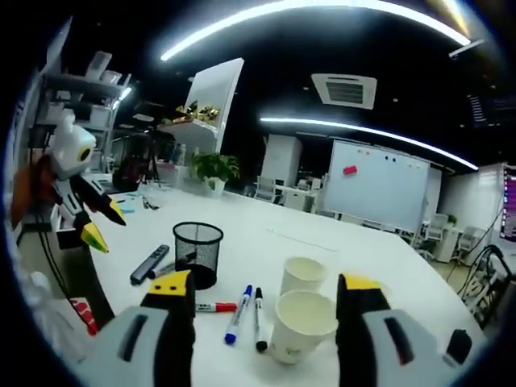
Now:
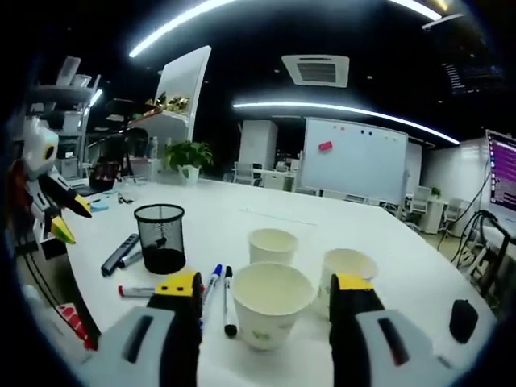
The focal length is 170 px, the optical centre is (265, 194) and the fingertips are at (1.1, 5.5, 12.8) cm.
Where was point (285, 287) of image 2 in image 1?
[315, 312]
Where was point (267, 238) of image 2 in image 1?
[300, 266]
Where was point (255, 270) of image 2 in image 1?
[292, 297]
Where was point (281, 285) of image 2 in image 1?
[311, 310]
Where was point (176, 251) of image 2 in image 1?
[208, 269]
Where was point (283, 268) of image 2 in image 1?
[316, 296]
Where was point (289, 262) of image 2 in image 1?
[317, 289]
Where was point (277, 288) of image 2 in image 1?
[308, 312]
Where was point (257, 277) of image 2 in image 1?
[294, 304]
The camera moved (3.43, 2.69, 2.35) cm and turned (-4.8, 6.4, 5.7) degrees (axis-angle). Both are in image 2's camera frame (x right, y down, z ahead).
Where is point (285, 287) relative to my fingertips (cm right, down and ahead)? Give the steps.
In image 1: (315, 312)
Lens distortion: too large to triangulate
Depth by eye ≈ 16.0 cm
Right of the camera ≈ 2.1 cm
Down from the camera ≈ 9.9 cm
From the fingertips = (right, down, depth) - fingertips = (2.1, 9.9, 16.0) - (1.1, 5.5, 12.8) = (1.0, 4.4, 3.2) cm
Between the fingers? no
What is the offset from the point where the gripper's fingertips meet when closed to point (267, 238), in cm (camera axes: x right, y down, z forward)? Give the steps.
In image 1: (300, 266)
Lens distortion: too large to triangulate
Depth by eye ≈ 25.4 cm
Right of the camera ≈ 0.3 cm
Down from the camera ≈ 6.8 cm
From the fingertips = (right, down, depth) - fingertips = (0.3, 6.8, 25.4) - (1.1, 5.5, 12.8) = (-0.8, 1.3, 12.6) cm
Between the fingers? no
